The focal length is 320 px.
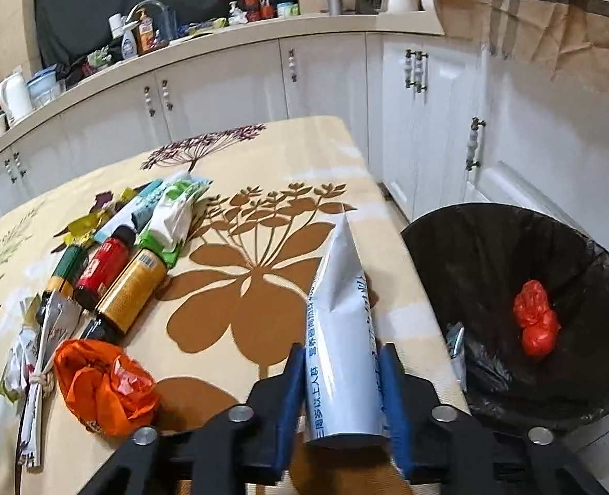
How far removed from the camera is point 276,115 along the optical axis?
107.8 centimetres

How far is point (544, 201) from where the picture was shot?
410 millimetres

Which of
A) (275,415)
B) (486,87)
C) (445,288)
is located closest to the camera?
(275,415)

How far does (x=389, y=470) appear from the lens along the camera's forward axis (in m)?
0.091

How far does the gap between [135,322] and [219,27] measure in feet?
5.296

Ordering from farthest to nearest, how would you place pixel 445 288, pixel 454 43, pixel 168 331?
pixel 454 43 → pixel 445 288 → pixel 168 331

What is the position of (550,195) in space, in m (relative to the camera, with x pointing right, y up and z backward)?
(0.384, 0.093, -0.394)

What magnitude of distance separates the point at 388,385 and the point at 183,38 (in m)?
1.298

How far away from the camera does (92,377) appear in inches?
4.05

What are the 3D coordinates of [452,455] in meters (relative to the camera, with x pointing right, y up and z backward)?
(0.032, -0.047, -0.055)

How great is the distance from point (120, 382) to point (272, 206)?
161 mm

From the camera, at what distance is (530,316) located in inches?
11.73

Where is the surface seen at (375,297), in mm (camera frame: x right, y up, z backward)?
(35, -25, -155)

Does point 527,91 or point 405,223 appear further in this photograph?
point 405,223

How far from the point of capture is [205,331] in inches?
6.10

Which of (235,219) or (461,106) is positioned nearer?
(235,219)

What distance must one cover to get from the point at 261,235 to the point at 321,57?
99.2 cm

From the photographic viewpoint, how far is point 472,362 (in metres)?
0.296

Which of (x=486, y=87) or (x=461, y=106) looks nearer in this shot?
(x=486, y=87)

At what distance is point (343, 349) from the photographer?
0.342ft

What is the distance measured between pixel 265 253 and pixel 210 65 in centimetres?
100.6

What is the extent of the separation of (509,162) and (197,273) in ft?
1.814

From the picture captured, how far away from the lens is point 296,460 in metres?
0.100
